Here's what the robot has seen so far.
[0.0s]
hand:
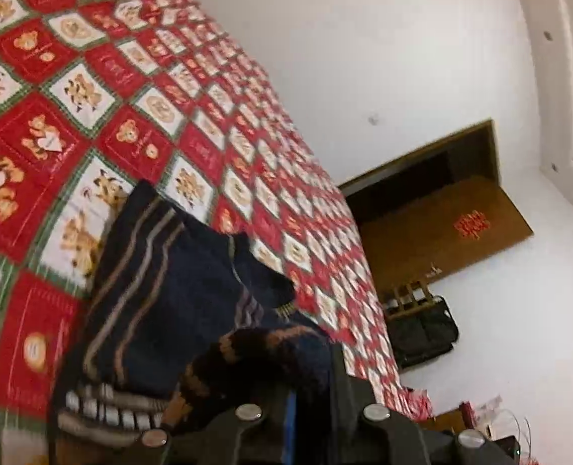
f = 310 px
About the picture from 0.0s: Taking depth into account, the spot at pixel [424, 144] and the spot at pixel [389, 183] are 1.8 m apart.
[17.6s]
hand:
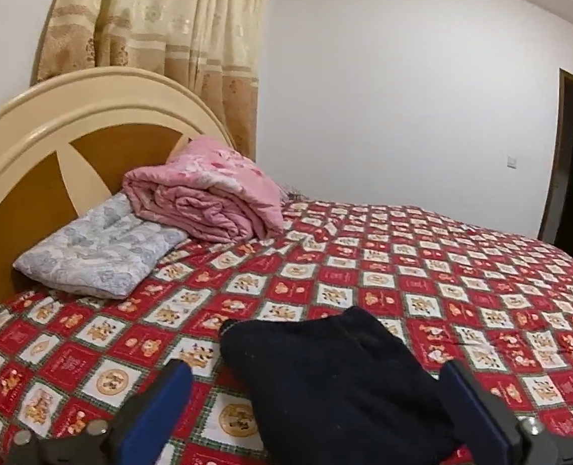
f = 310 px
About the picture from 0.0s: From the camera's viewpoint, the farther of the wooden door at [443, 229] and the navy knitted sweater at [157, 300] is the wooden door.
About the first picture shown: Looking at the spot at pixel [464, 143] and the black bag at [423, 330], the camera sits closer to the black bag at [423, 330].
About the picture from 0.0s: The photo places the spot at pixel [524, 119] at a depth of 2.2 m.
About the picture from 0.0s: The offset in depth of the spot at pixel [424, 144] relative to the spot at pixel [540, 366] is 0.9 m.
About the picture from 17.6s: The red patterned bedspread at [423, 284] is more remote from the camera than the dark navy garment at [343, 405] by 0.4 m.
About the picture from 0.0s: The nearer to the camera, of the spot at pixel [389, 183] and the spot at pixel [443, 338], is the spot at pixel [443, 338].
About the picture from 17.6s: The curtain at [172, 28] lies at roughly 1.0 m from the camera.
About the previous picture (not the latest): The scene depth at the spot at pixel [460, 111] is 2.2 m.
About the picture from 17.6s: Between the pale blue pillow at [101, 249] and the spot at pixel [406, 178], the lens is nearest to the pale blue pillow at [101, 249].
